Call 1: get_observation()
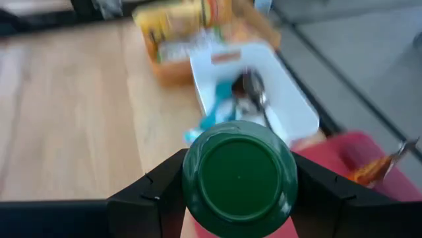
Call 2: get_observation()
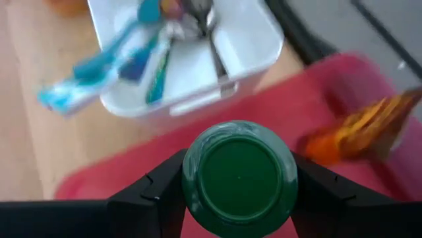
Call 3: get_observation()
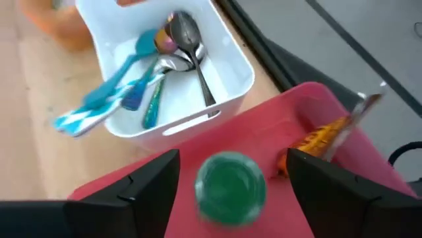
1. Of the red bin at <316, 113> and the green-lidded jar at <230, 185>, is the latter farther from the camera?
Nope.
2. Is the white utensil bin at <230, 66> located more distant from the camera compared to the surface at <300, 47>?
Nope.
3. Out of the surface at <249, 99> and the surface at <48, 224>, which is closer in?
The surface at <48, 224>.
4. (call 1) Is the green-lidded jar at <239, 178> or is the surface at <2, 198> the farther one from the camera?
The surface at <2, 198>.
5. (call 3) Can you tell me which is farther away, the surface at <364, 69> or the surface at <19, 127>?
The surface at <364, 69>.
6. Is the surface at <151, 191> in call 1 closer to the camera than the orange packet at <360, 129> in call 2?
Yep.
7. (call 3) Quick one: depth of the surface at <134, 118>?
25.5 centimeters.
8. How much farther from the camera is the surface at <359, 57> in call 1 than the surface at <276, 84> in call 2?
169.0 centimeters.
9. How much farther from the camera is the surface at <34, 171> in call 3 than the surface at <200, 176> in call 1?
16.1 centimeters.
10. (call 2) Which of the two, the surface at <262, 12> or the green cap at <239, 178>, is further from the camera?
The surface at <262, 12>.
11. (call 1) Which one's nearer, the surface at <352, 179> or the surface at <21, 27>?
The surface at <352, 179>.
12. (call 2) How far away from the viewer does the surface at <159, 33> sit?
21.6 centimeters.
